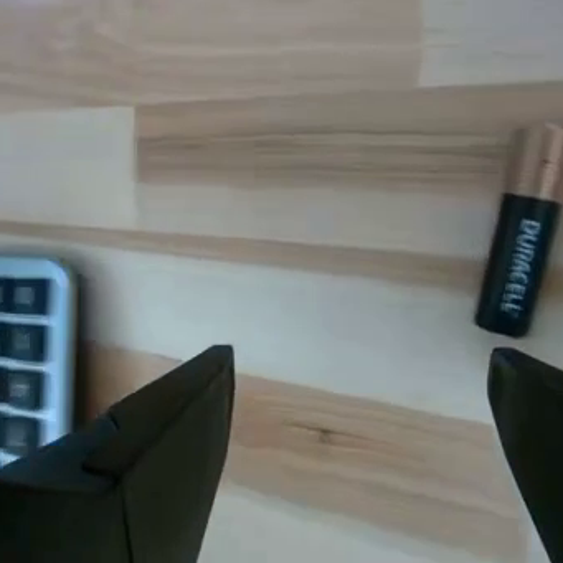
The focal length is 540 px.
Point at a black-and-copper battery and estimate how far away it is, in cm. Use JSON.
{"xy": [540, 159], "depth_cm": 11.7}
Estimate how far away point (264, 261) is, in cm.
16.4
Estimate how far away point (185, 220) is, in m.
0.18
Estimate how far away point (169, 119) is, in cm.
17.6
